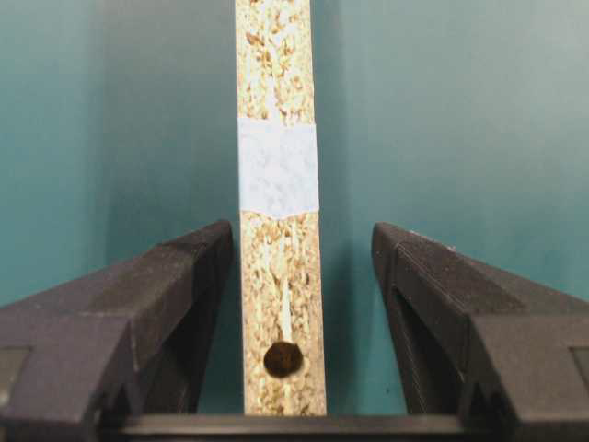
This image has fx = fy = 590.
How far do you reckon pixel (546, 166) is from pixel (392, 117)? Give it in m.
Somewhere around 0.05 metres.

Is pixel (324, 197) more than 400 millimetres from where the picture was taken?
no

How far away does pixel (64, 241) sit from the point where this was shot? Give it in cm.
It's 16 centimetres away.

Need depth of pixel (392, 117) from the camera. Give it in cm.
17 centimetres.

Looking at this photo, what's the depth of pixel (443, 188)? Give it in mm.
Roughly 167 millimetres from the viewpoint.

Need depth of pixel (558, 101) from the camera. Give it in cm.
It's about 17 centimetres away.

